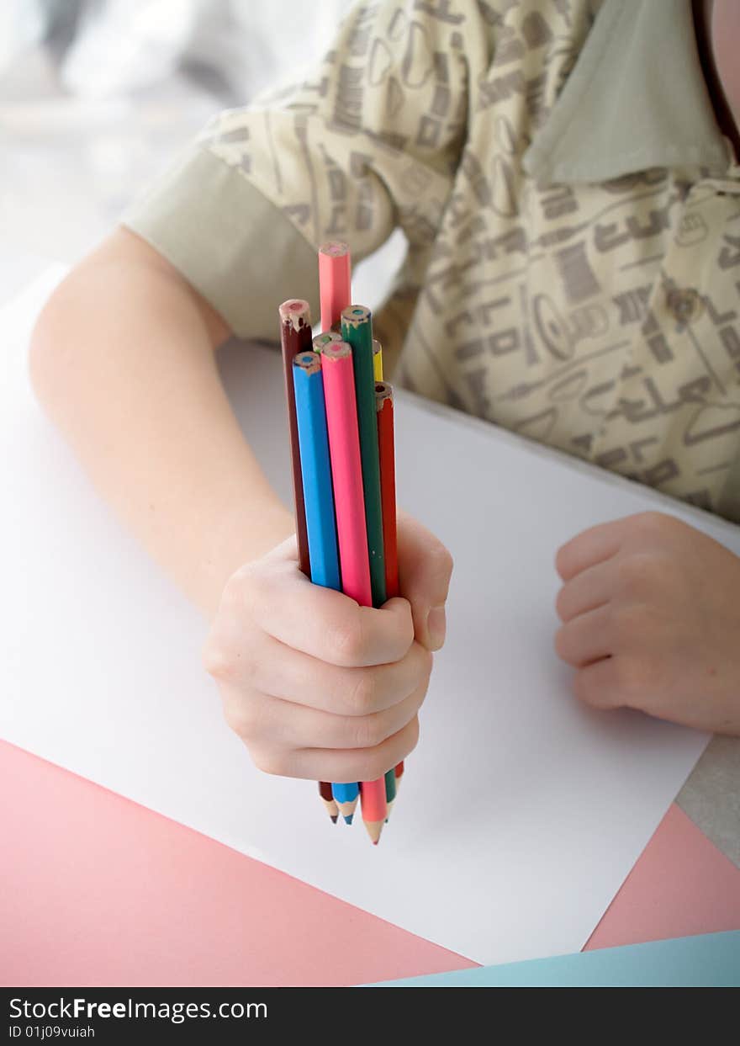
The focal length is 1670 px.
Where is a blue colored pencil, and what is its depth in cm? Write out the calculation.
Position in the image: (318, 503)
Edge pixels: (305, 353), (347, 821)
Size in the image = sqrt((347 - 305)**2 + (821 - 353)**2) = 470 px
True size ~ 14.6 cm
Distance = focal length * true size / size in the image = 1670 * 14.6 / 470 = 51.9 cm
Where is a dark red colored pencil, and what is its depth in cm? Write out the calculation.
Position in the image: (291, 348)
Edge pixels: (291, 298), (332, 817)
Size in the image = sqrt((332 - 291)**2 + (817 - 298)**2) = 521 px
True size ~ 15.3 cm
Distance = focal length * true size / size in the image = 1670 * 15.3 / 521 = 49.0 cm
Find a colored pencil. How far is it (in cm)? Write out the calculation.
Position in the image: (371, 498)
Edge pixels: (362, 305), (375, 841)
Size in the image = sqrt((375 - 362)**2 + (841 - 305)**2) = 536 px
True size ~ 16.4 cm
Distance = focal length * true size / size in the image = 1670 * 16.4 / 536 = 51.1 cm
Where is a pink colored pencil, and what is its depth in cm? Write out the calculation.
Position in the image: (351, 521)
Edge pixels: (334, 341), (375, 843)
Size in the image = sqrt((375 - 334)**2 + (843 - 341)**2) = 504 px
True size ~ 15.7 cm
Distance = focal length * true size / size in the image = 1670 * 15.7 / 504 = 52.0 cm
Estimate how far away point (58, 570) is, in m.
0.74
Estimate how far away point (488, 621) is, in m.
0.74
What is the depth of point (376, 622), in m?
0.57
